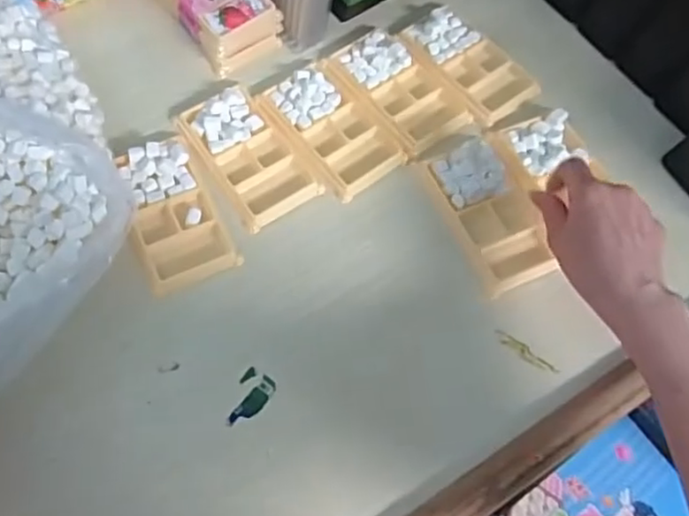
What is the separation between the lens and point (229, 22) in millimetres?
570

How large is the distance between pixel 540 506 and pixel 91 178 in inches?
18.97

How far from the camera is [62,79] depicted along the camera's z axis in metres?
0.515

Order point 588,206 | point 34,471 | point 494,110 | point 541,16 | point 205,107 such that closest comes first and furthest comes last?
point 34,471 → point 588,206 → point 205,107 → point 494,110 → point 541,16

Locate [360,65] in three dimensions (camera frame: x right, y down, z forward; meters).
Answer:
(0.013, -0.188, 0.608)

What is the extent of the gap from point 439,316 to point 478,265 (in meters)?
0.059

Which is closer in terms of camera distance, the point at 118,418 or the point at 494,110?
the point at 118,418

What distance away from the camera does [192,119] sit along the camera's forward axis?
552 millimetres

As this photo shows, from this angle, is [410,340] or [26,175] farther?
[410,340]

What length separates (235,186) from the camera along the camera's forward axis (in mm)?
540

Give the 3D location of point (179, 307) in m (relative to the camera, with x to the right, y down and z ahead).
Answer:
(-0.135, 0.040, 0.496)

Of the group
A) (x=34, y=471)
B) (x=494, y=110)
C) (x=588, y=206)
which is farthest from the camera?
(x=494, y=110)

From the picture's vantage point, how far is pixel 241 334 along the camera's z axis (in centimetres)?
50.1

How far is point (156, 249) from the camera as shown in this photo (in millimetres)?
504

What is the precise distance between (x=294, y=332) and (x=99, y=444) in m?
0.171

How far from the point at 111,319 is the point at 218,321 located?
0.085 m

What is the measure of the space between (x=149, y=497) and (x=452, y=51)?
1.619 feet

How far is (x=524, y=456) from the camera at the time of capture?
1.630 ft

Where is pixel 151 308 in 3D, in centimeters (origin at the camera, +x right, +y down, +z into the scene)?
(-15.6, 4.1, 48.9)

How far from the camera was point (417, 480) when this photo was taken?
0.488 m

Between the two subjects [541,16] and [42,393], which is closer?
[42,393]

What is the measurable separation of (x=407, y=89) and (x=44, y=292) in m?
0.380

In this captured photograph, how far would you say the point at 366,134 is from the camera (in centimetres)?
58.4
